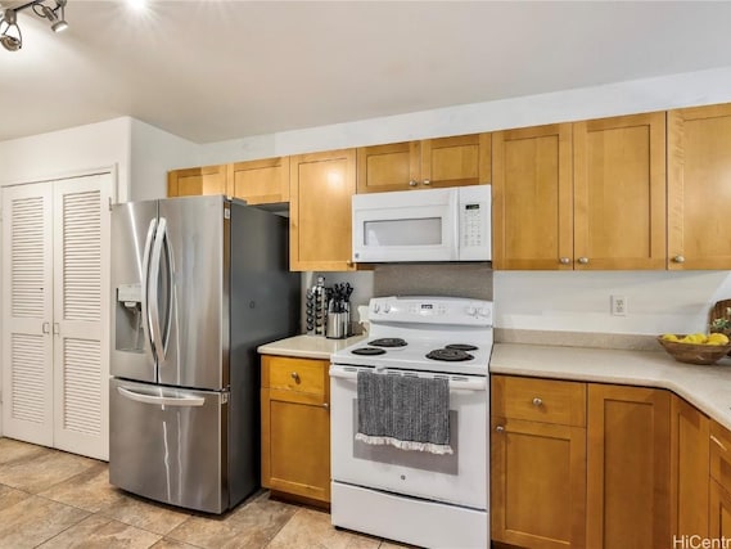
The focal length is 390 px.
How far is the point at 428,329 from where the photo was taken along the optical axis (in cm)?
236

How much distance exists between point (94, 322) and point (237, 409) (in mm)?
1404

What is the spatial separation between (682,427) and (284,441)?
1883 millimetres

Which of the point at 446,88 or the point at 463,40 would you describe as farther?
the point at 446,88

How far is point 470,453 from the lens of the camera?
5.77 feet

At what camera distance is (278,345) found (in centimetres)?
234

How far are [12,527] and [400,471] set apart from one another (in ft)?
6.84

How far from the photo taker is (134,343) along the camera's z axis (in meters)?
2.28

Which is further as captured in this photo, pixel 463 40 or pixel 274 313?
pixel 274 313

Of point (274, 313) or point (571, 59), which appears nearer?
point (571, 59)

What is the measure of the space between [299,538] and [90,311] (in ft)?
7.00

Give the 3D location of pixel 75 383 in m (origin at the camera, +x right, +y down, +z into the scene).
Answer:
(-2.14, 0.81, 2.86)

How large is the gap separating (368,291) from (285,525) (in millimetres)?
1449

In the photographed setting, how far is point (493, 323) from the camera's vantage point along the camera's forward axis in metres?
2.35

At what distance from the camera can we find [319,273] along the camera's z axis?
9.34 ft

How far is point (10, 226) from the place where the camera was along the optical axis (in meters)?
3.13

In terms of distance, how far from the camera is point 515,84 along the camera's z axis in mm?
2226

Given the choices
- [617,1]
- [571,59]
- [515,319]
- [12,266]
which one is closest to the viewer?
[617,1]

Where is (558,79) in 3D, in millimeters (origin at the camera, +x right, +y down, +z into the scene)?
(1084, -1097, 2164)

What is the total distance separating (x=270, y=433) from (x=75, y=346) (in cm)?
174

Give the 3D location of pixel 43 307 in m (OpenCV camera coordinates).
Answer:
(-2.49, 0.26, 3.00)

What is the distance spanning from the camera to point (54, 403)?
295 centimetres

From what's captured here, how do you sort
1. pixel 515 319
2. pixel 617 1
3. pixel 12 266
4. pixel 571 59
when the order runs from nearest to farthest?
pixel 617 1, pixel 571 59, pixel 515 319, pixel 12 266
